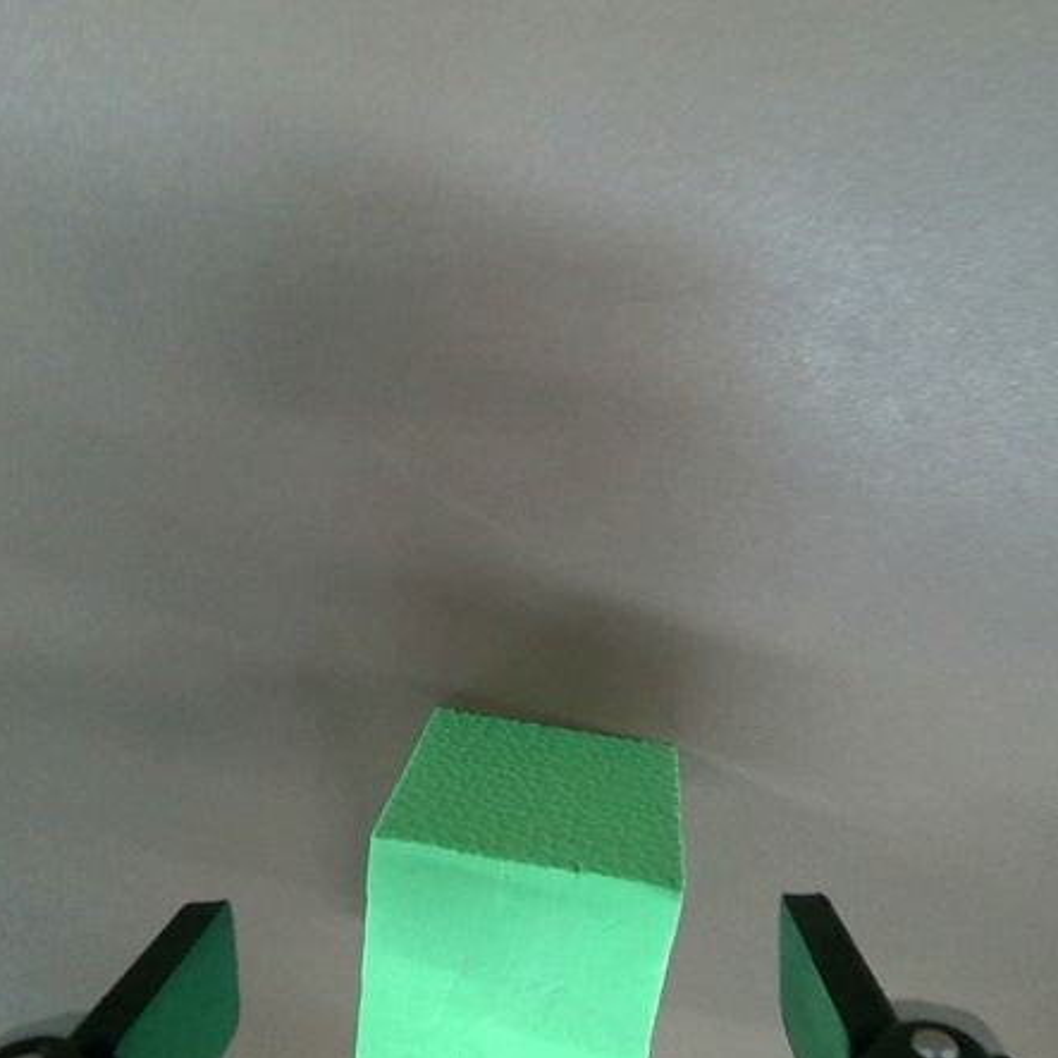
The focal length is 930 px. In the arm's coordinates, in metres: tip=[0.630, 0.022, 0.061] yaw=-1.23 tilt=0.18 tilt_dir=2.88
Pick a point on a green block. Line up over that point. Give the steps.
Green block: pixel (517, 944)
Going straight down, the gripper lands at: (517, 875)
Error right in the image ≈ -0.001 m
Error up in the image ≈ -0.015 m
Image right, in the arm's axes = (cos(yaw), sin(yaw)) = (cos(-1.23), sin(-1.23)) = (0.334, -0.942)
Image up, in the arm's axes = (-sin(yaw), cos(yaw)) = (0.942, 0.334)
Move = error right × image right + error up × image up = -0.001 × (0.334, -0.942) + (-0.015) × (0.942, 0.334) = (-0.014, -0.004) m
New position = tip + move = (0.630, 0.022) + (-0.014, -0.004) = (0.616, 0.018) m
Length of the move = √((-0.014)² + (-0.004)²) = 0.015 m
Already lined up (within 0.02 m)? 0.015 < 0.02, so yes
